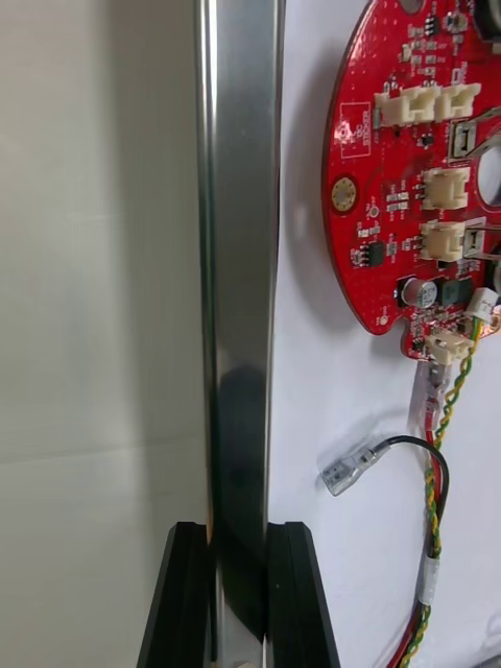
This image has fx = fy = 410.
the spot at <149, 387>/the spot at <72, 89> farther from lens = The spot at <149, 387>.
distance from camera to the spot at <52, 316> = 10.5 centimetres.
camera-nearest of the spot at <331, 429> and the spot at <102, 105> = The spot at <102, 105>.
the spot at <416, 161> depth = 11.4 centimetres.
